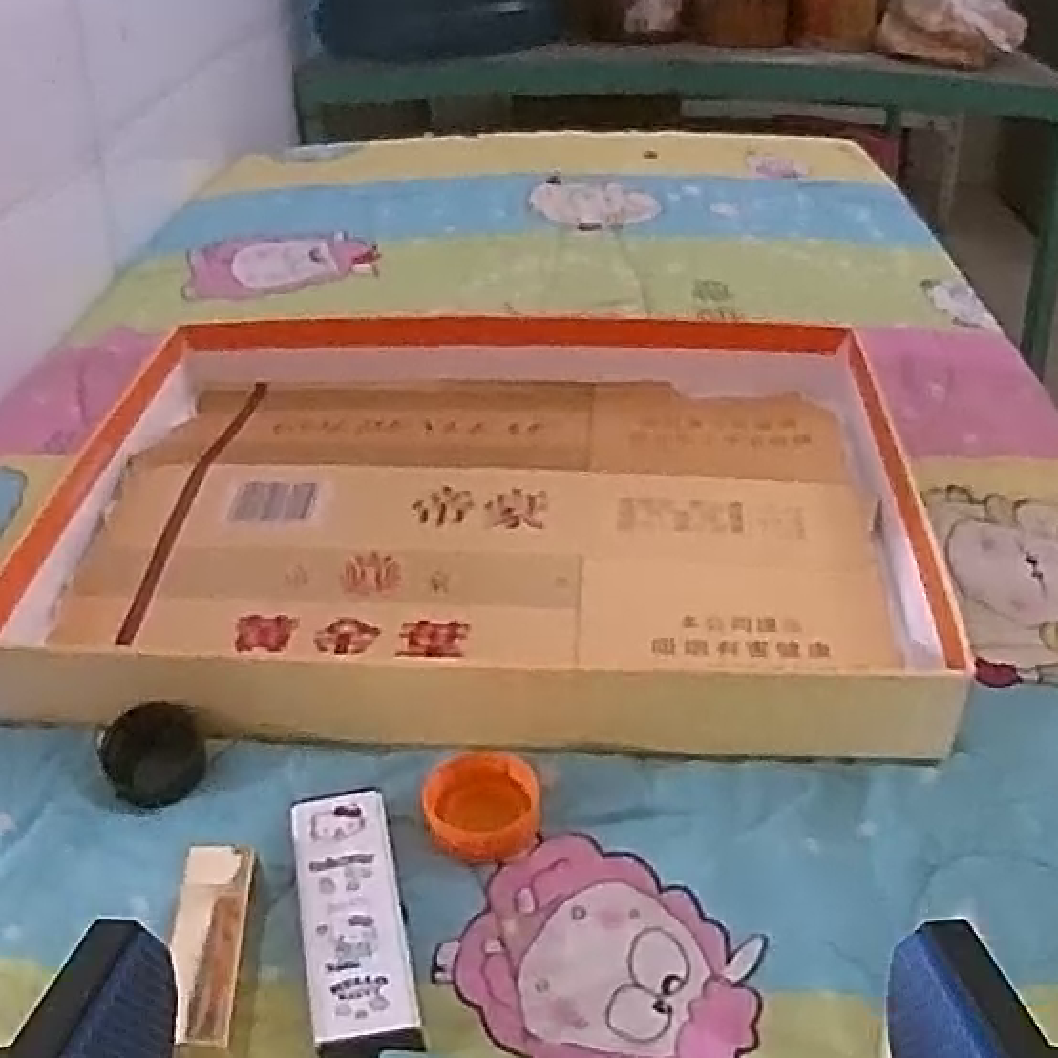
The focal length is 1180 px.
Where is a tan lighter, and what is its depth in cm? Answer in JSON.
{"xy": [214, 961], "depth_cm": 26.0}
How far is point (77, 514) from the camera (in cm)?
40.9
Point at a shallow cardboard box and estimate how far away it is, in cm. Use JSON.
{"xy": [459, 709], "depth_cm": 32.6}
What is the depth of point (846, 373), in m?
0.478
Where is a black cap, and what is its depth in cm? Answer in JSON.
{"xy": [153, 751], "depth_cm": 32.4}
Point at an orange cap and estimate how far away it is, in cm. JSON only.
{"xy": [482, 803], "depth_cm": 31.5}
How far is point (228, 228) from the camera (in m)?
0.719
